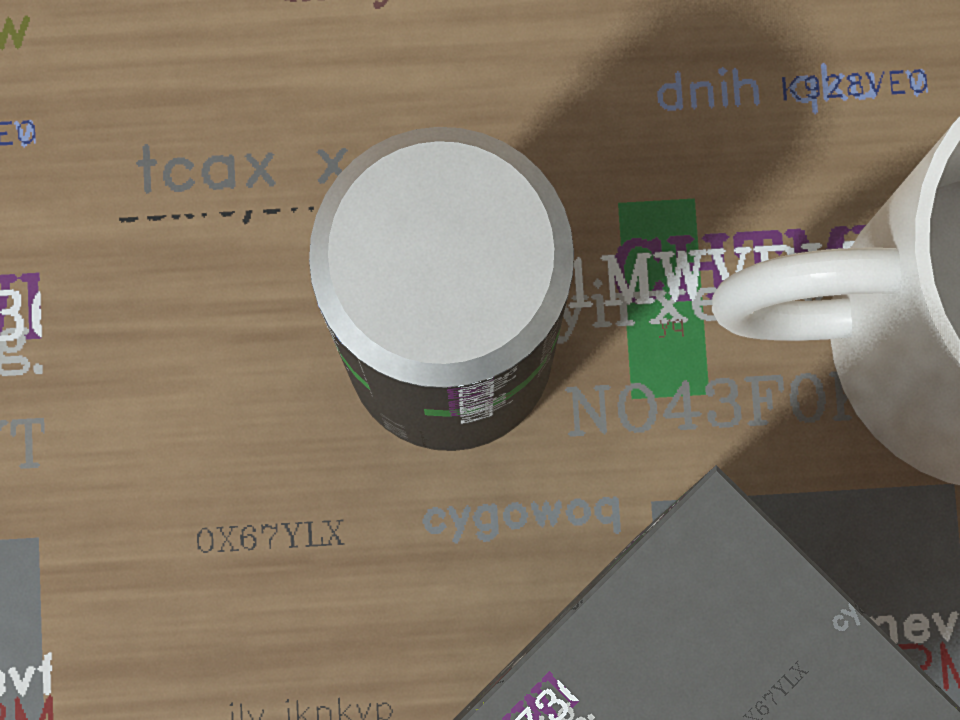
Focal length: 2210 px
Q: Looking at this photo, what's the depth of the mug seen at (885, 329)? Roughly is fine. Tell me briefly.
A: I'd say 50 cm.
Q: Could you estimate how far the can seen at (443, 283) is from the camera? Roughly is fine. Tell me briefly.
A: 44 cm, roughly.
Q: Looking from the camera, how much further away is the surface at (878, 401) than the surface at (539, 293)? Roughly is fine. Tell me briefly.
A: The surface at (878, 401) sits 10 cm further back.
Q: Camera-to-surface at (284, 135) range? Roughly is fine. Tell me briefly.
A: 58 cm from the camera.
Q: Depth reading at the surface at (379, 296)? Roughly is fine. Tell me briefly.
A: Maybe 44 cm.
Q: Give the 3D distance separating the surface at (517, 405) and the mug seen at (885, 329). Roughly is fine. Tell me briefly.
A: Estimated: 9 cm.
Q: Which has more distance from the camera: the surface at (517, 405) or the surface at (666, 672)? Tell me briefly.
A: The surface at (517, 405) is further.
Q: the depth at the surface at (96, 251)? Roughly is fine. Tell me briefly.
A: 57 cm.
